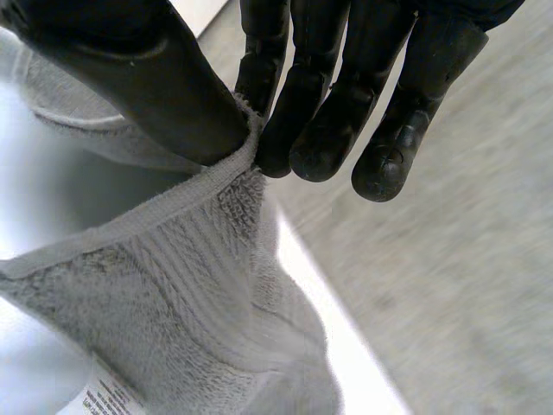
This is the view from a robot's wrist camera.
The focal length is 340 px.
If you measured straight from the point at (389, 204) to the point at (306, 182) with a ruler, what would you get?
6.5 inches

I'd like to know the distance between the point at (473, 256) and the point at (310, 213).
11.1 inches

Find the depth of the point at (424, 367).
20.9 inches

